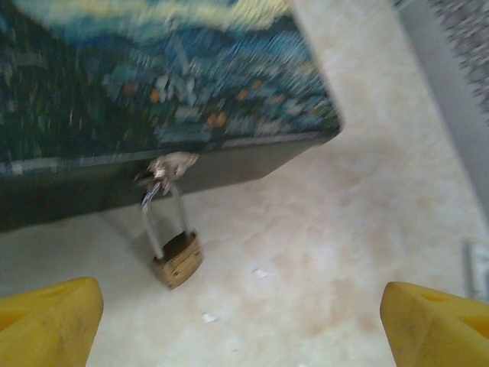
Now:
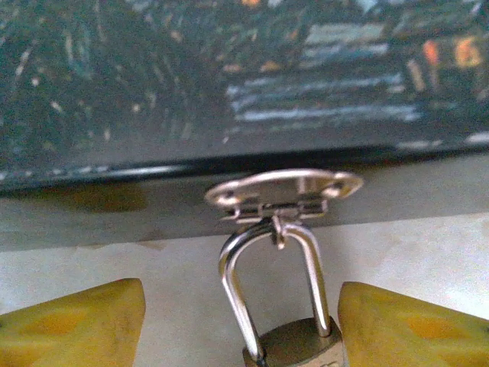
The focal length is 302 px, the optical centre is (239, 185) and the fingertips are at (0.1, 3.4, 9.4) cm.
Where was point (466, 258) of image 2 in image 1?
[238, 205]
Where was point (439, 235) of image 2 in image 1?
[225, 196]
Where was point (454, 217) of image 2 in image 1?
[231, 186]
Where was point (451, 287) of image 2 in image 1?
[234, 219]
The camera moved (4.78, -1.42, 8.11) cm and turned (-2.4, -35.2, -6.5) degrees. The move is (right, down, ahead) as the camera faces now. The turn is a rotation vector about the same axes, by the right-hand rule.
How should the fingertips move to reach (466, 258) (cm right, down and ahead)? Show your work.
In image 1: (238, 205)
Lens distortion: small
With the camera's turn undone = (238, 205) rotated by (2.4, 35.2, 6.5) degrees = (448, 207)
Shift in y = 207 − 258 = -51 px
Pixels from centre = 207 − 185 = 22 px
Depth = (focal length × move down − pixels from centre × move ahead) ÷ shift = (302 × (-1.42) − 22 × 8.11) ÷ (-51) = (-428.84 − 178.42) ÷ (-51) = -607.26 ÷ (-51) = 11.9 cm
Right of the camera ≈ 9.1 cm
Down from the camera ≈ 2.9 cm
Offset = (right, down, depth) − fingertips = (9.1, 2.9, 11.9) − (0.1, 3.4, 9.4) = (9.0, -0.5, 2.5) cm
If I closed now, would that point be between the fingertips? no
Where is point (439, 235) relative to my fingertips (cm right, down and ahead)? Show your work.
In image 1: (225, 196)
Lens distortion: small
With the camera's turn undone = (225, 196) rotated by (2.4, 35.2, 6.5) degrees = (430, 194)
Shift in y = 194 − 235 = -41 px
Pixels from centre = 194 − 185 = 9 px
Depth = (focal length × move down − pixels from centre × move ahead) ÷ shift = (302 × (-1.42) − 9 × 8.11) ÷ (-41) = (-428.84 − 72.99) ÷ (-41) = -501.83 ÷ (-41) = 12.2 cm
Right of the camera = (x − centre x) × depth ÷ focal length = (439 − 239) × 12.2 ÷ 302 = 8.1 cm
Down from the camera = (y − centre y) × depth ÷ focal length = (235 − 185) × 12.2 ÷ 302 = 2.0 cm
Offset = (right, down, depth) − fingertips = (8.1, 2.0, 12.2) − (0.1, 3.4, 9.4) = (8.0, -1.4, 2.8) cm
If I closed now, would that point be between the fingertips? no
